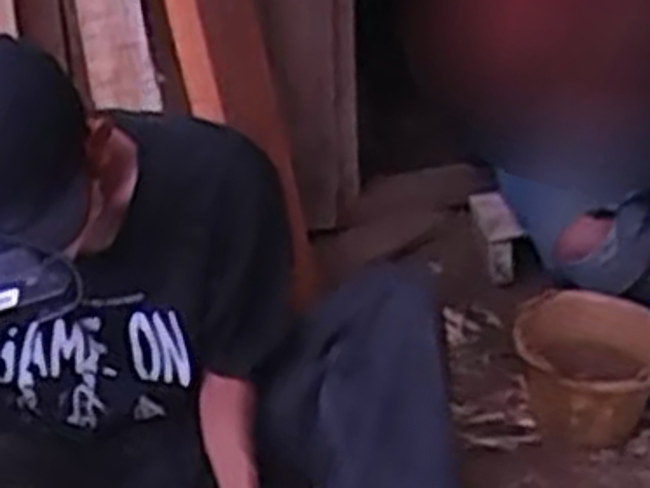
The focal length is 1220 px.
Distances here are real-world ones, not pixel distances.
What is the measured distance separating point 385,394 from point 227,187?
11.66 inches

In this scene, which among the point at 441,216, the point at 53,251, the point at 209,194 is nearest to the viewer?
the point at 53,251

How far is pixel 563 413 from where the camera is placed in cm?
168.6

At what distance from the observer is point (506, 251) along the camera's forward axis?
200.1cm

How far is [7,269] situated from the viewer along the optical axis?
105.7 cm

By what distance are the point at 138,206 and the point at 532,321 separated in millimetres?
686

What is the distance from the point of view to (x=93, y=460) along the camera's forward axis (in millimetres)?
1427

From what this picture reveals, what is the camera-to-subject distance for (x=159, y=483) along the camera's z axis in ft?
4.66

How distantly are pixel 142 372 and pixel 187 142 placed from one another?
0.26 meters

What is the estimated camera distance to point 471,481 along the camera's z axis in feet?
5.43

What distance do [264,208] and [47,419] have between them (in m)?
0.35

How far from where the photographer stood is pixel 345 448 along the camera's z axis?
127.7 cm

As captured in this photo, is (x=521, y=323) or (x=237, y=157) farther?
(x=521, y=323)

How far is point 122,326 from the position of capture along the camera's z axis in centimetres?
135.6

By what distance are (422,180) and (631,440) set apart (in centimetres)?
70.9

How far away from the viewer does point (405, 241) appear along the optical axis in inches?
85.37

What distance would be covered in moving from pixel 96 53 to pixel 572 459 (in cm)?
88.7

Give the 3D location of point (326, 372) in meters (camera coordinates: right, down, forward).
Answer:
(0.002, 0.138, 1.311)

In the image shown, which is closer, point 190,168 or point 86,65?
point 190,168

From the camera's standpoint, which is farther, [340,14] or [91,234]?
[340,14]

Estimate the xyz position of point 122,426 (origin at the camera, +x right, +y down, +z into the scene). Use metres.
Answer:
(-0.231, 0.208, 1.387)

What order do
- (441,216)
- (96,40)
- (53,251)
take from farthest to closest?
(441,216)
(96,40)
(53,251)

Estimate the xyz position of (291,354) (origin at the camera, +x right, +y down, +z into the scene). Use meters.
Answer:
(-0.037, 0.124, 1.361)
